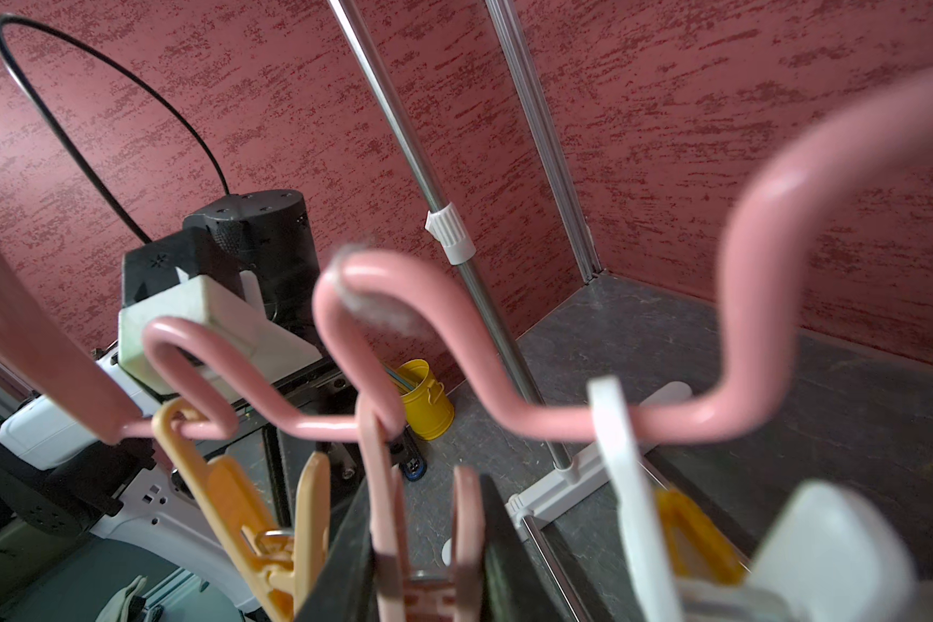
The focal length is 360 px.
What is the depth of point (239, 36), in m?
0.569
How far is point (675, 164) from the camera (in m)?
0.567
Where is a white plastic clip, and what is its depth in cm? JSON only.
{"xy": [445, 226], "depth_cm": 32.7}
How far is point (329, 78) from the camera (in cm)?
62.4
